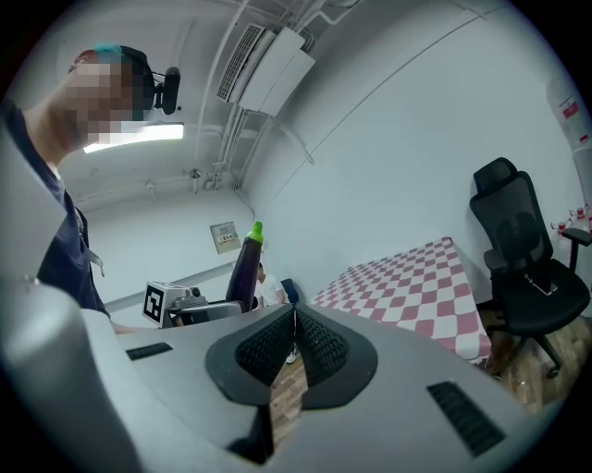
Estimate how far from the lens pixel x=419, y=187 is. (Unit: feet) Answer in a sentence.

It's about 2.8 ft away.

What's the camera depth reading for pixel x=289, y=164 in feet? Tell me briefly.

Maybe 6.0 ft.

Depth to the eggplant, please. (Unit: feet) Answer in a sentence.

The eggplant sits about 0.6 ft away.

